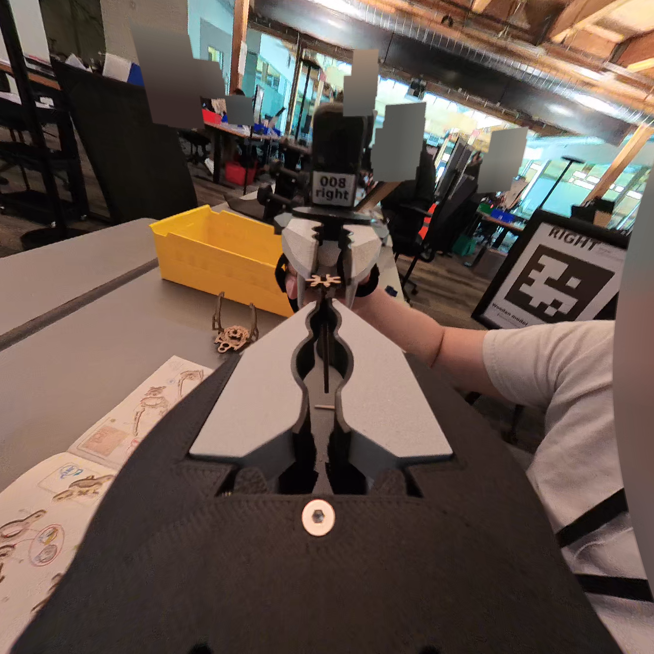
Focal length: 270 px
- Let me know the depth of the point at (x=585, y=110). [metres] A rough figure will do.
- around 4.7 m
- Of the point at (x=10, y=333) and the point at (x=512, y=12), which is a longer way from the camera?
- the point at (x=512, y=12)
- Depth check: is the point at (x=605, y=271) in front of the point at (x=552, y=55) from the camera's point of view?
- yes
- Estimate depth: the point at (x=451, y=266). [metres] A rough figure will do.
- around 4.1 m
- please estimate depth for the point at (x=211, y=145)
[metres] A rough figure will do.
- around 4.4 m
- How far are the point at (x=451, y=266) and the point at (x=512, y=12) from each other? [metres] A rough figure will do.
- around 4.0 m
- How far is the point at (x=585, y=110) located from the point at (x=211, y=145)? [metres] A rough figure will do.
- around 6.4 m
